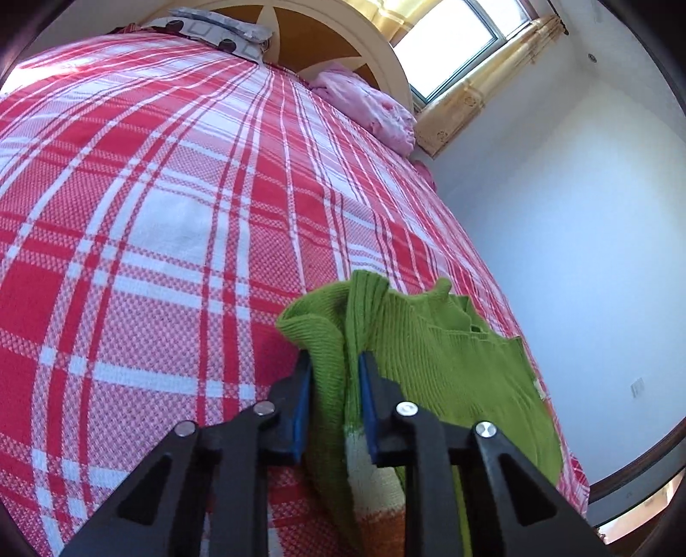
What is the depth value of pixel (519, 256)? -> 140.0 cm
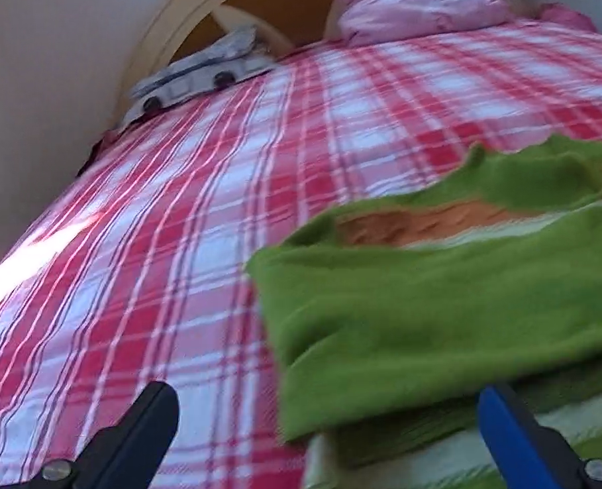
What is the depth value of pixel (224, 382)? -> 22.6 cm
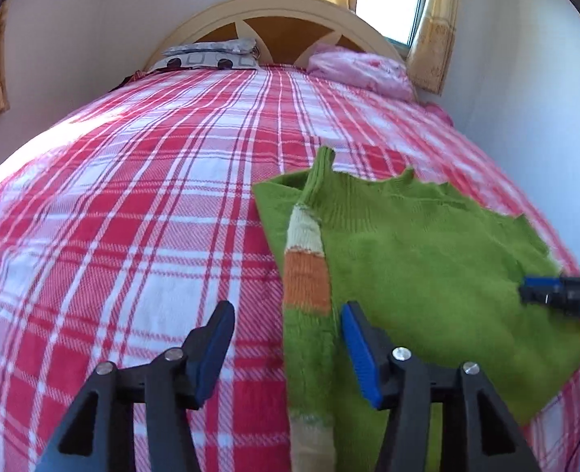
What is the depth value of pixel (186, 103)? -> 46.8 cm
